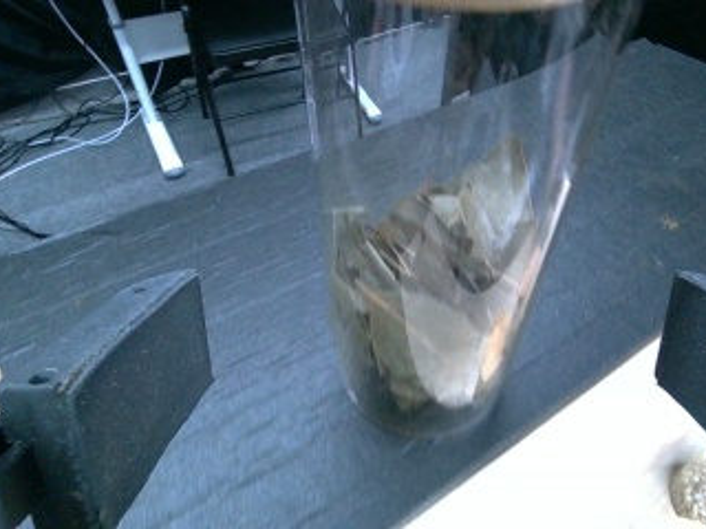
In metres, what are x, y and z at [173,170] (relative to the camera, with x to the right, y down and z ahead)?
(-0.618, -0.325, 1.707)

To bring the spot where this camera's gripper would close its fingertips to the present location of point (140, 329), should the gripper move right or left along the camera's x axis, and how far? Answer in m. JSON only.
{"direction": "left", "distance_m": 0.048}

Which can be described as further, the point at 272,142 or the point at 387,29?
the point at 272,142

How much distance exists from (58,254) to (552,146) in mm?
235

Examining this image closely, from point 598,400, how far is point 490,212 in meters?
0.375

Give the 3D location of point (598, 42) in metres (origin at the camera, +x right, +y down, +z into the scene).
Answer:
(0.044, -0.040, 0.082)

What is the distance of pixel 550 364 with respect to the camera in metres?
0.185

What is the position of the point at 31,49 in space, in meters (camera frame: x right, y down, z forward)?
(-1.140, -0.768, 1.791)

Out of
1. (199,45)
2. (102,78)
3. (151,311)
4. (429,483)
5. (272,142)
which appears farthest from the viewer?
(102,78)

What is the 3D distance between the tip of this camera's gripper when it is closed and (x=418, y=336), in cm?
2.1

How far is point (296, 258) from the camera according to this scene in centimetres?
23.2

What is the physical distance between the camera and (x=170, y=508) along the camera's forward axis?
158 mm

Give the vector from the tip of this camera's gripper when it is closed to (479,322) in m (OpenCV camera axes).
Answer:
(0.015, 0.008, 0.014)

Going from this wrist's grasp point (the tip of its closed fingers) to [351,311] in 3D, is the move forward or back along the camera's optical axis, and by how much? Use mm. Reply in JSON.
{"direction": "forward", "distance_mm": 24}

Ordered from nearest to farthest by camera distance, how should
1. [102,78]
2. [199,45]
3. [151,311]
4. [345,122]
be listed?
1. [151,311]
2. [345,122]
3. [199,45]
4. [102,78]

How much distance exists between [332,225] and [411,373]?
0.052 m

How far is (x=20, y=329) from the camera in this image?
21.2cm

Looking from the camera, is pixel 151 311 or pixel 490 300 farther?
pixel 490 300

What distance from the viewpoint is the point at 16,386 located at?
0.180 ft

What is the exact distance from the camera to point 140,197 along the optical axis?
5.403 ft

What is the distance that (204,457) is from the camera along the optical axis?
0.169 meters

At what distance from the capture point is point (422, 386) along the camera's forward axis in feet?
0.476

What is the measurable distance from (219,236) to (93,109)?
2.154 meters

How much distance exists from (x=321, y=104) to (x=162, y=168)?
1.774 metres

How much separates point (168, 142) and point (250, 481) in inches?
73.13

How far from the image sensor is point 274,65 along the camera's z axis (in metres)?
2.278
